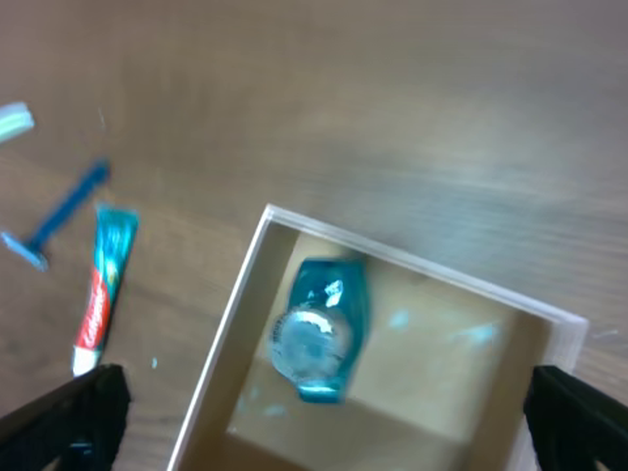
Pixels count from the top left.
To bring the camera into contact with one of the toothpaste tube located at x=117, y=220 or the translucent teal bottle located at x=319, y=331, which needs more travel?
The toothpaste tube
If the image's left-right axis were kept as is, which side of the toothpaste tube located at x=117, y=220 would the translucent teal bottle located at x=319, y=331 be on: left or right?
Right
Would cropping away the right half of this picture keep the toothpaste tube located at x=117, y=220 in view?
Yes
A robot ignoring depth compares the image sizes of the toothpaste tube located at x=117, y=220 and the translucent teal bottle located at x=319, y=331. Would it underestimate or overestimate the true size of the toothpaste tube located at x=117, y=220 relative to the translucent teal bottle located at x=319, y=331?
Underestimate
